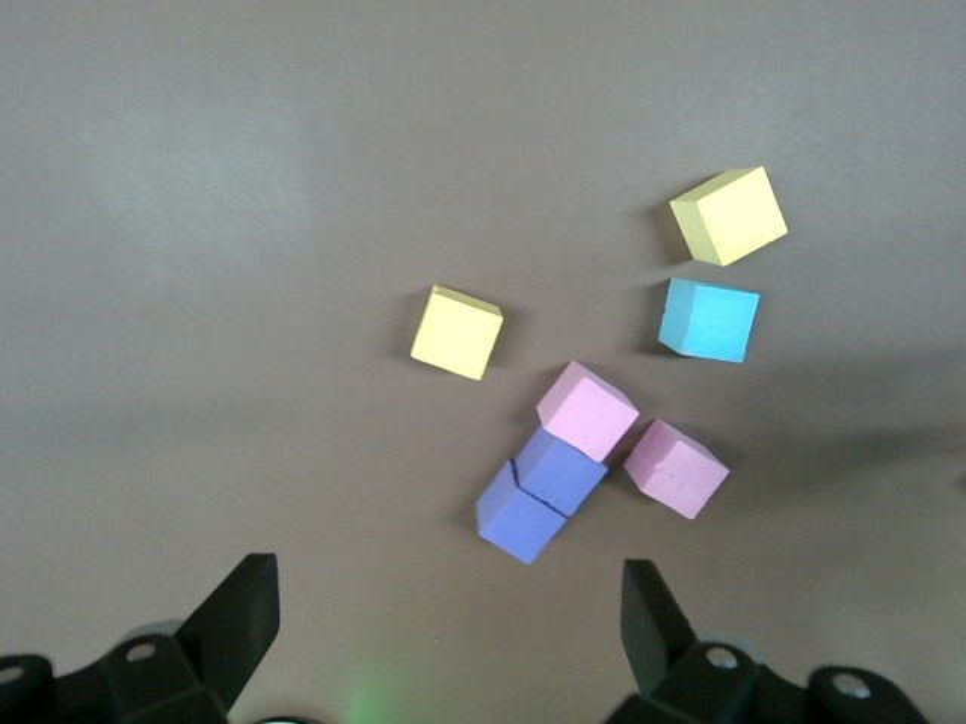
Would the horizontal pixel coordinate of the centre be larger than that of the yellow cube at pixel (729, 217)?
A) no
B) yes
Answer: A
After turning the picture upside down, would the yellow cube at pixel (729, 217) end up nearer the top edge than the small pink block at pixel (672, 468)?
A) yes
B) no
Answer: B
